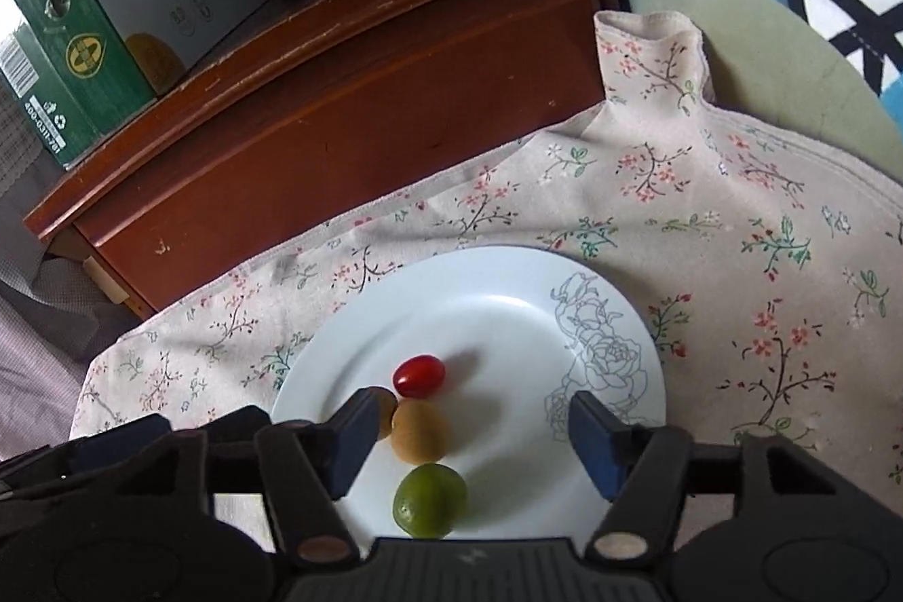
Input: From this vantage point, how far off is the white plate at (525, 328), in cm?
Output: 25.6
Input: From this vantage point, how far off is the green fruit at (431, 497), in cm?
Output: 16.6
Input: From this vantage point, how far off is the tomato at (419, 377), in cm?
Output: 24.5
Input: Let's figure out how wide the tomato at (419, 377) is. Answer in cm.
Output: 2.7
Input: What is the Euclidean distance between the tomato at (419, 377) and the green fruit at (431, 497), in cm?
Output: 8.4
